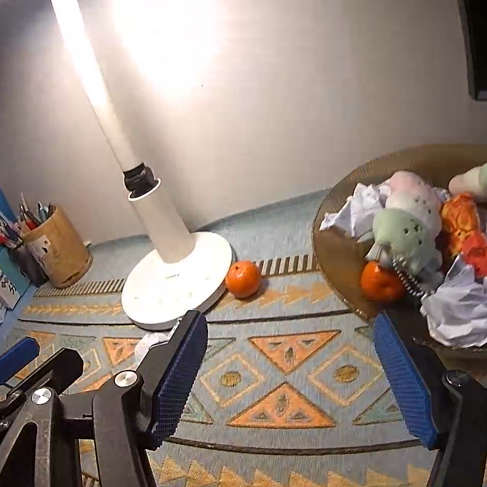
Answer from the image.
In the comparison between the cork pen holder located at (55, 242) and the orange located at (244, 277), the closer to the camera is the orange.
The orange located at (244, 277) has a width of 3.8 cm.
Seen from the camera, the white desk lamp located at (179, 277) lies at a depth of 35.6 cm.
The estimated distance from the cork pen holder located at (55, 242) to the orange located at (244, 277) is 34.3 cm.
